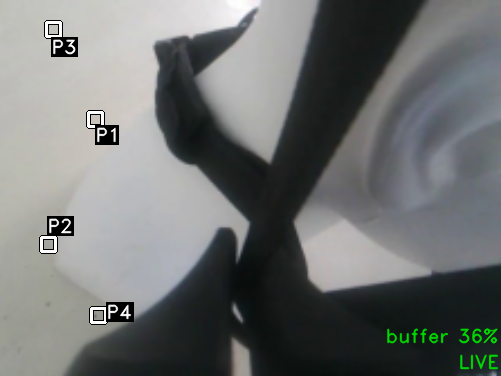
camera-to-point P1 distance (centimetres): 30.5
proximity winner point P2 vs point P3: point P2
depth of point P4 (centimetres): 24.8
